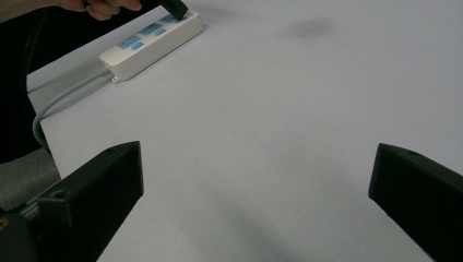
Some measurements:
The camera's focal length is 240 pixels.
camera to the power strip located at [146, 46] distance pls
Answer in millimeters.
Roughly 343 millimeters
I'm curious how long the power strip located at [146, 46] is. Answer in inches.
Roughly 6 inches
